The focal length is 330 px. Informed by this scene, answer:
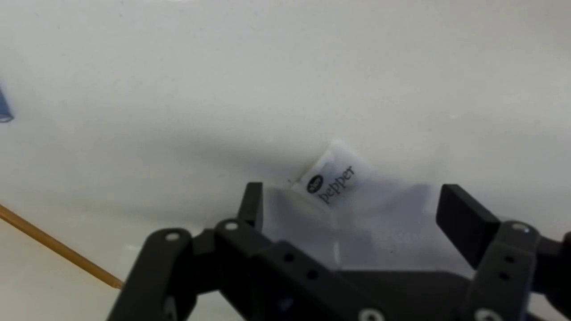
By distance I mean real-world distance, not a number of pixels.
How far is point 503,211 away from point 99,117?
222mm

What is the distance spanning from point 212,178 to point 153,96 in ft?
0.172

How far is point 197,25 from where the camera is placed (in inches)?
5.79

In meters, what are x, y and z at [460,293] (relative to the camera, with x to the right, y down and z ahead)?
(0.045, 0.035, 0.086)

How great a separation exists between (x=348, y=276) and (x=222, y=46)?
0.371 ft

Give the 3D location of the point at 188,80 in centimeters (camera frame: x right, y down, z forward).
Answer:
(-4.8, -4.0, 15.9)

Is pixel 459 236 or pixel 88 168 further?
pixel 88 168

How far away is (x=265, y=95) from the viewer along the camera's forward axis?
0.159 metres

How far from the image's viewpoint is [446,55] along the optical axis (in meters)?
0.145

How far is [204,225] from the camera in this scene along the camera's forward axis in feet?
0.653

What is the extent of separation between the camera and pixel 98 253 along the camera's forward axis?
216mm

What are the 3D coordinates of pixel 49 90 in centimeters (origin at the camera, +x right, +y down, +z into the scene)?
(-12.1, -3.6, 16.7)

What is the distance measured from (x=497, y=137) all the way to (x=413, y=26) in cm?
7.0

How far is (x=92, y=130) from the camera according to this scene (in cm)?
17.5

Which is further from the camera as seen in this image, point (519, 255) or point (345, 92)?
point (345, 92)

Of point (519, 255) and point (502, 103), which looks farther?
point (502, 103)

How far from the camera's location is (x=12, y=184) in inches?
7.70

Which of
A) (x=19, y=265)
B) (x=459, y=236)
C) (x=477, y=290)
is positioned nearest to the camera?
(x=477, y=290)

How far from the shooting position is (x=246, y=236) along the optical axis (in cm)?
11.0

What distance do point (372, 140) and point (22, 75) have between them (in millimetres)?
179

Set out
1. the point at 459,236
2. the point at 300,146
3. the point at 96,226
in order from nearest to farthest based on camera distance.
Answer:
1. the point at 459,236
2. the point at 300,146
3. the point at 96,226

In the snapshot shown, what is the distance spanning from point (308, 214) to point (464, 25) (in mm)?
120

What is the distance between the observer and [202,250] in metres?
0.110
